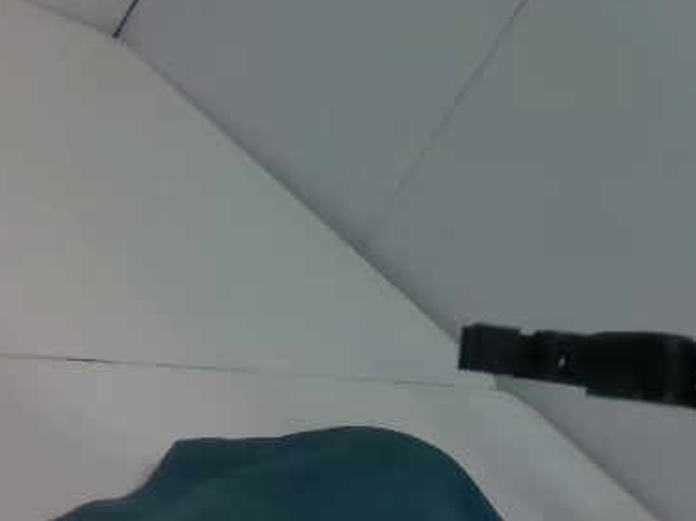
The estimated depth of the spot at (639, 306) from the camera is 87.9 cm.
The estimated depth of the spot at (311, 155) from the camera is 106.1 cm.
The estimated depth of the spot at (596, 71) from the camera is 91.5 cm.
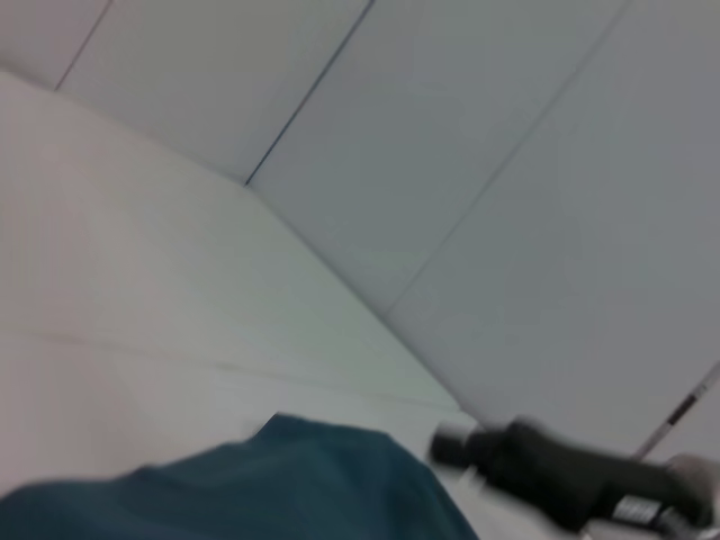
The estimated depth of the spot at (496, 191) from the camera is 97.0 cm.
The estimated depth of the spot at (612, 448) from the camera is 82.0 cm.
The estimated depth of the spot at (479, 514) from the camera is 63.2 cm.
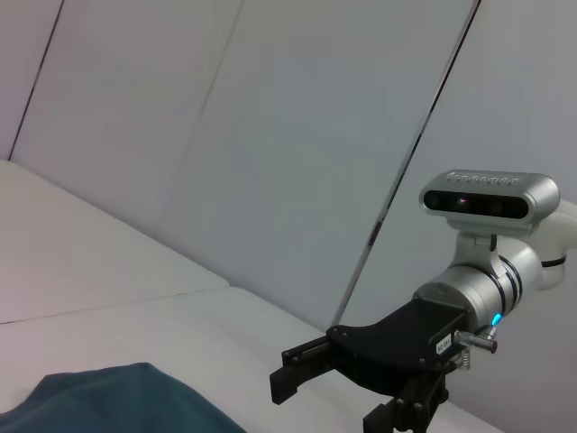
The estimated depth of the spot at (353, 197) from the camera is 89.0 cm.
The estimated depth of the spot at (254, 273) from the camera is 95.5 cm.
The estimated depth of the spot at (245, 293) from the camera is 93.1 cm.
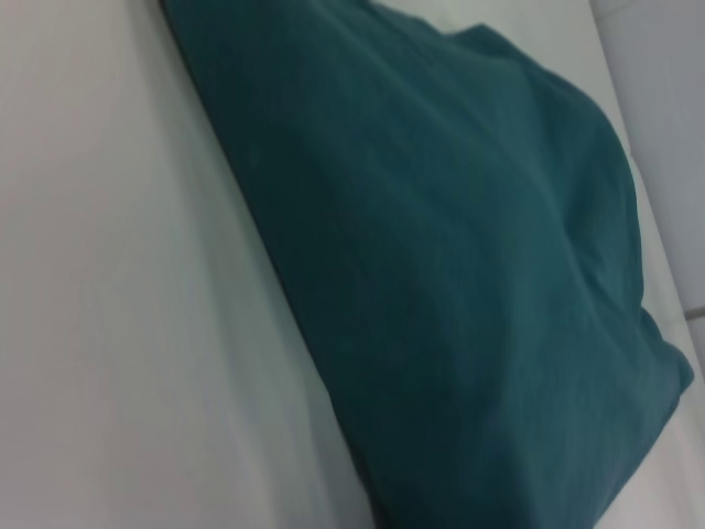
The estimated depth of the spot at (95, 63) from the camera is 15.9 cm.
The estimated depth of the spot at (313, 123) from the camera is 17.7 cm.
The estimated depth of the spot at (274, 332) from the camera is 18.2 cm.
